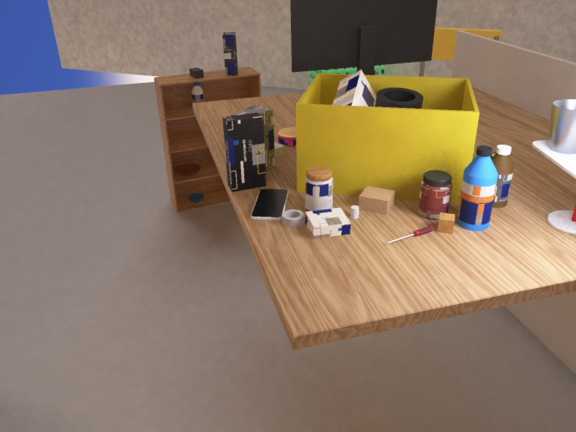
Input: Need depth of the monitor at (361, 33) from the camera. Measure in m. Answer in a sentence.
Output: Looking through the camera, the monitor at (361, 33) is about 1.79 m away.
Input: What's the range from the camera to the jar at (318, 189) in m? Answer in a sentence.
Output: From the lens, the jar at (318, 189) is about 1.18 m away.
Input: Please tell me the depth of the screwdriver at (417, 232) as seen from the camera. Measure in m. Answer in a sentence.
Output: The screwdriver at (417, 232) appears at a camera distance of 1.12 m.
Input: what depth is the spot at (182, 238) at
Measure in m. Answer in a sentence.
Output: The distance between the lens and the spot at (182, 238) is 2.68 m.
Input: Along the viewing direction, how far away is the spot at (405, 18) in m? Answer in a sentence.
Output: The depth of the spot at (405, 18) is 1.83 m.
